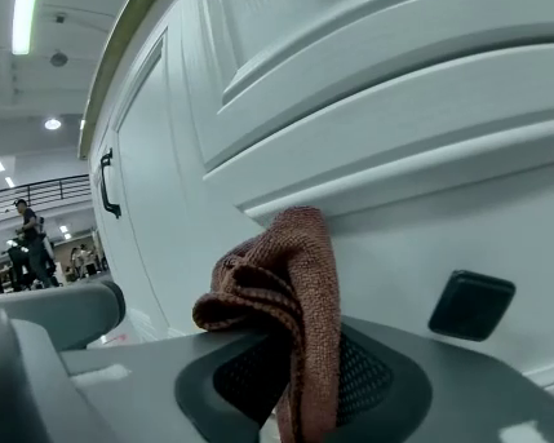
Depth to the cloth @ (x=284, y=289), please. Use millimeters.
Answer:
80mm
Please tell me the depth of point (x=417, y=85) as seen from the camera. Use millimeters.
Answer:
54mm
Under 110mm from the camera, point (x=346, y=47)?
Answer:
Yes
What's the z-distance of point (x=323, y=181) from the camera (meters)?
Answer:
0.087m
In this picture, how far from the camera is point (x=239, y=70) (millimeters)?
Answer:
106mm
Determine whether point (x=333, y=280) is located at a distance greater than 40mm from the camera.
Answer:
Yes
